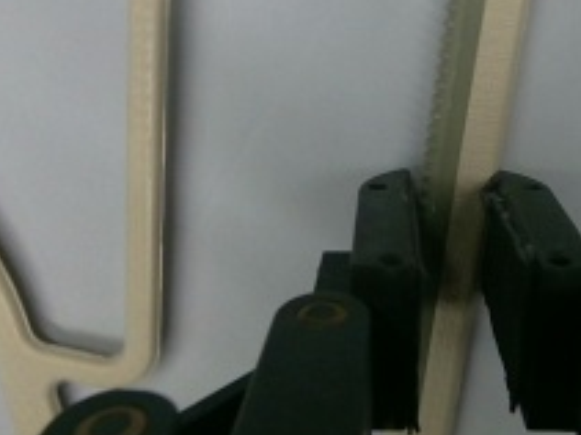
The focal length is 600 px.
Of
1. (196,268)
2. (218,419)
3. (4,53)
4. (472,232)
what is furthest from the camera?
(196,268)

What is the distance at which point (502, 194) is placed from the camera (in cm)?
8.5

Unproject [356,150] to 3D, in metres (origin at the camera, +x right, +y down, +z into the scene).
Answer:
(0.014, -0.014, 0.123)

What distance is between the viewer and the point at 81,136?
11.0 centimetres

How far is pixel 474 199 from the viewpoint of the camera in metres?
0.092

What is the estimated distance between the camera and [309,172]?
0.127m

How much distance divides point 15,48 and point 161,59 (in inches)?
1.08

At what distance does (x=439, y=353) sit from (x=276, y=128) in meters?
0.055

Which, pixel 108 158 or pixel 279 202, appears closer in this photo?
pixel 108 158

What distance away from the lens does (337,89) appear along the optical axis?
11.9 cm

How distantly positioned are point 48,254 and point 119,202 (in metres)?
0.025

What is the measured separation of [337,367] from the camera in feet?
0.202

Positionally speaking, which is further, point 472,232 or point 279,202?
point 279,202

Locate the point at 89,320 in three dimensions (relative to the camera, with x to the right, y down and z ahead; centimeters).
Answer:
(-4.3, 2.2, 14.1)

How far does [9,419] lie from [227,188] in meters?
0.084

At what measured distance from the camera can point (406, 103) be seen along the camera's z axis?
4.52 inches

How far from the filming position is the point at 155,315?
0.127 metres
